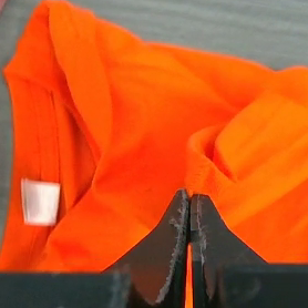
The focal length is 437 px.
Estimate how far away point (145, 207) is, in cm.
28.5
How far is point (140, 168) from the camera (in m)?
0.294
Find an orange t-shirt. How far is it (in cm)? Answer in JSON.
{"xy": [290, 150], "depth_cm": 30.5}
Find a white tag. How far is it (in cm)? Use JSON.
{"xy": [38, 202], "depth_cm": 27.1}
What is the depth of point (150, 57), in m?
0.306
